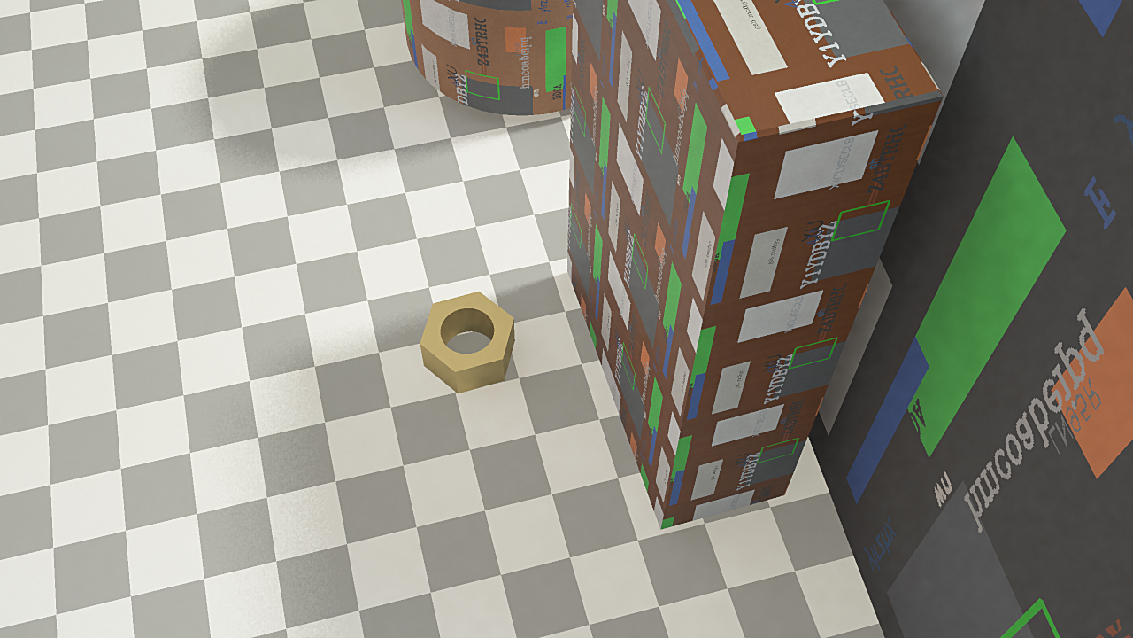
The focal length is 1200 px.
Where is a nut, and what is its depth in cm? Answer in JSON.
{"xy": [465, 320], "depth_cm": 37.5}
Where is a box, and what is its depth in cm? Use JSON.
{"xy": [732, 221], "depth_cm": 22.3}
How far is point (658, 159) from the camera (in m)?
0.255
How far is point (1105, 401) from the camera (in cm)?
20.2
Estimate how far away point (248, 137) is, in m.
0.423
